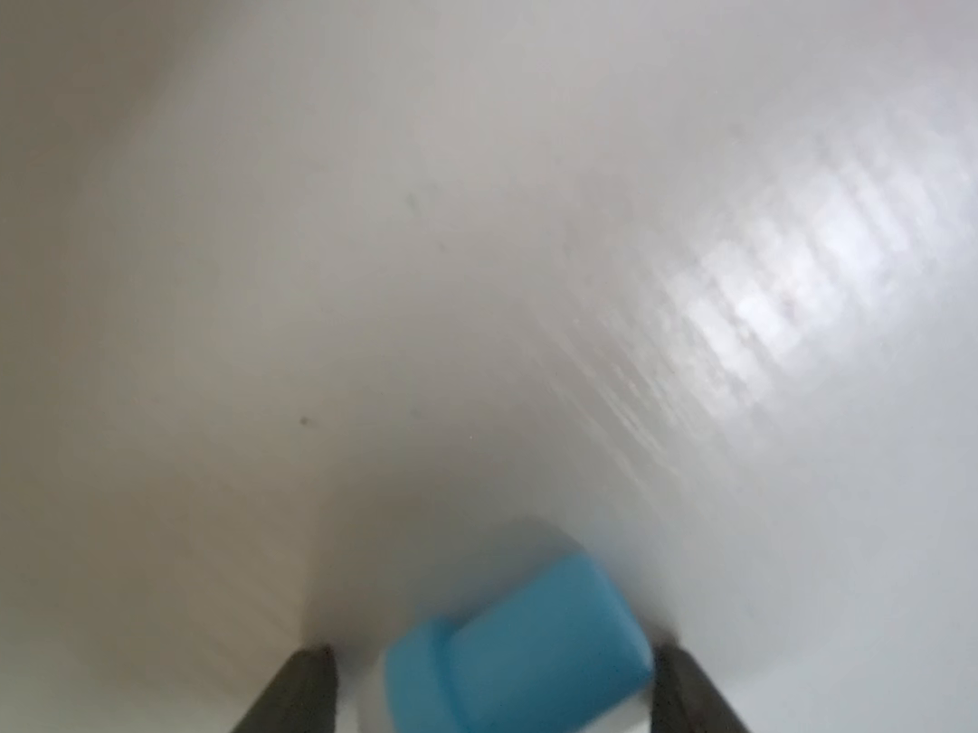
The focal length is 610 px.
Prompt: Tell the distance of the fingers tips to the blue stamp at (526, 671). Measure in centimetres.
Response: 2.1 centimetres

